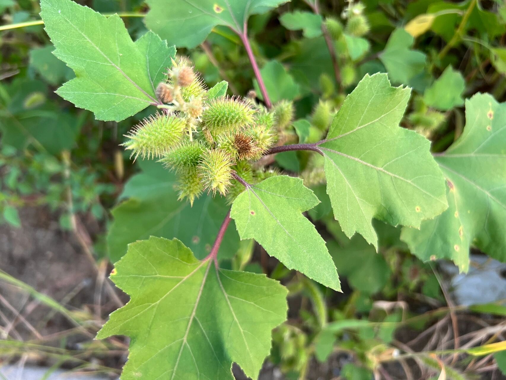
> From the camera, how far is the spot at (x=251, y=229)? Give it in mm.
167 mm
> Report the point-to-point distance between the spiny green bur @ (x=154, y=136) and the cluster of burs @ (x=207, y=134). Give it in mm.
27 mm
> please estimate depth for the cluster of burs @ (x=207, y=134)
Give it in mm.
184 mm
